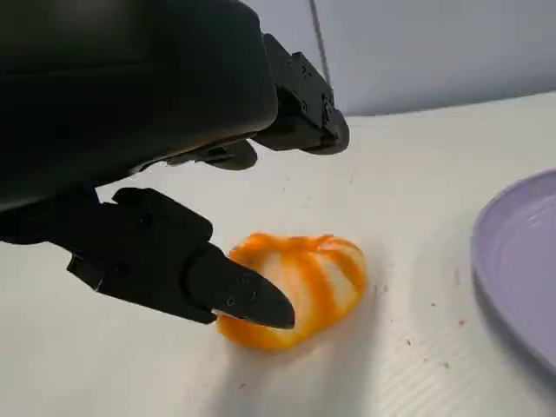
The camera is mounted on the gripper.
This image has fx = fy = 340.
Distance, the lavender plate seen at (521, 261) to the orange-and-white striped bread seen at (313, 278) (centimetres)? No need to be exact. 14
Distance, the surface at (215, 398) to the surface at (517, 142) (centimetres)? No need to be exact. 36
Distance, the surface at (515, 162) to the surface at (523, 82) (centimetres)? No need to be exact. 18
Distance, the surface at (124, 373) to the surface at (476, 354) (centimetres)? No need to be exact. 22
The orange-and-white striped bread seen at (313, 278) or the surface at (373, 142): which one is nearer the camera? orange-and-white striped bread seen at (313, 278)
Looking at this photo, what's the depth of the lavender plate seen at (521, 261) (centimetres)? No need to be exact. 22
